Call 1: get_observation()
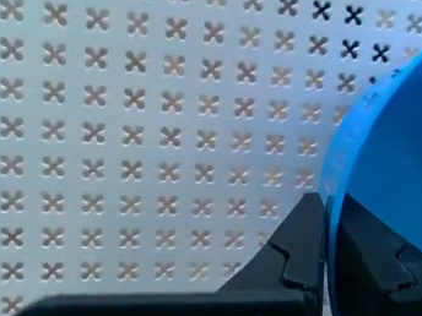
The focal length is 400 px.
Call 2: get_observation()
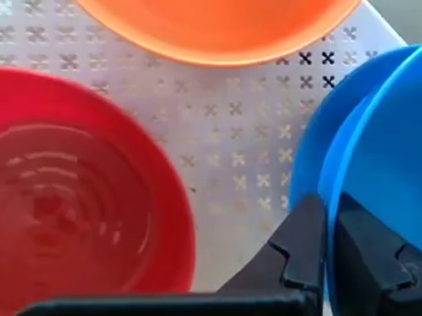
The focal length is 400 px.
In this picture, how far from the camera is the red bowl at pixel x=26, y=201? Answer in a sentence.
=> It's 17 centimetres away.
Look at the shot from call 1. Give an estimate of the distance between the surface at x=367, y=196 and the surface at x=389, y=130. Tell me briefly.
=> Straight line: 3 centimetres.
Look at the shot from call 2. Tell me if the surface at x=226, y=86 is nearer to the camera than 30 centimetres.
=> Yep.
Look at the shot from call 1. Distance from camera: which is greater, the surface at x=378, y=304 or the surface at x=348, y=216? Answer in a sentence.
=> The surface at x=348, y=216 is the farther one.
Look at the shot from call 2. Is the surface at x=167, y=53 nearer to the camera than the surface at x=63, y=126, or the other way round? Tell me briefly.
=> Going with the surface at x=167, y=53.
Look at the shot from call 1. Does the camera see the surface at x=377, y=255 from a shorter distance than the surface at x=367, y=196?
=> Yep.
